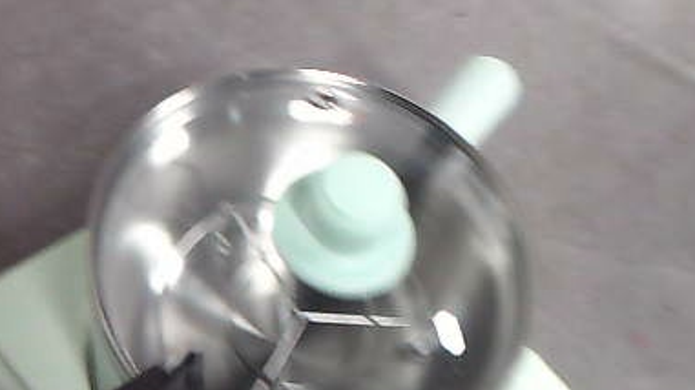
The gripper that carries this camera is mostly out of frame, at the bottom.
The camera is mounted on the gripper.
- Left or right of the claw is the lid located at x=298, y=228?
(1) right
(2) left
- (2)
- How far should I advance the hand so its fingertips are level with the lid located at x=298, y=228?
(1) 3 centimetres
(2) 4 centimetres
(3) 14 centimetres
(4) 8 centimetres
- (3)
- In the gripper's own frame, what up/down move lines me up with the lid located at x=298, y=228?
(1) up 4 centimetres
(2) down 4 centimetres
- (2)
